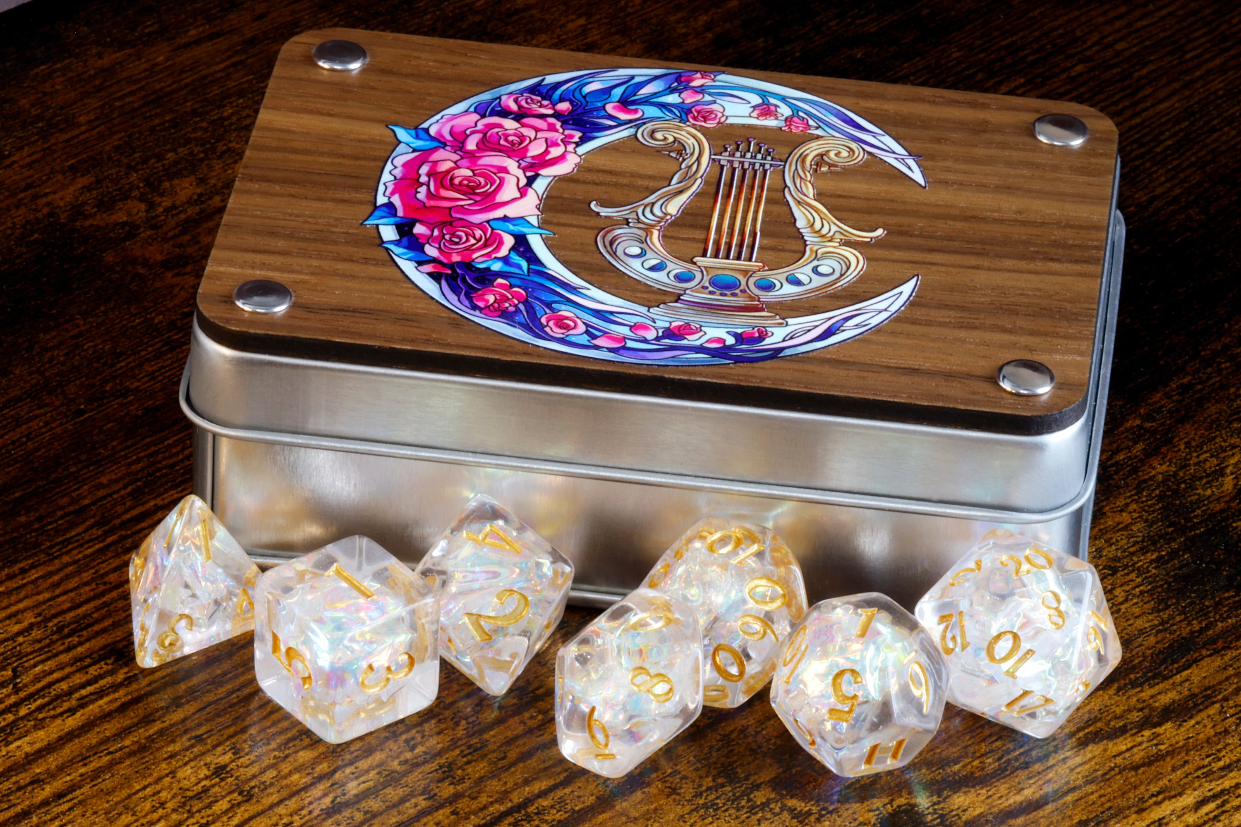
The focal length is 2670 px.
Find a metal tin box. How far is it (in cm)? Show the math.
Position in the image: (658, 313)
Endpoints: (204, 298), (1112, 328)
Size in the image = √((1112 − 204)² + (328 − 298)²) = 908 px
Actual size ≈ 10.9 cm
Depth = focal length × actual size ÷ size in the image = 2670 × 10.9 ÷ 908 = 32.1 cm
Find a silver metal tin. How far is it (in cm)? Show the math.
Position in the image: (621, 465)
Endpoints: (196, 450), (1090, 487)
Size in the image = √((1090 − 196)² + (487 − 450)²) = 895 px
Actual size ≈ 10.6 cm
Depth = focal length × actual size ÷ size in the image = 2670 × 10.6 ÷ 895 = 31.6 cm
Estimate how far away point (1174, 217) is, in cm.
39.0
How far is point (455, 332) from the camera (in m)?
0.312
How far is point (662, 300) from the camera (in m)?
0.321
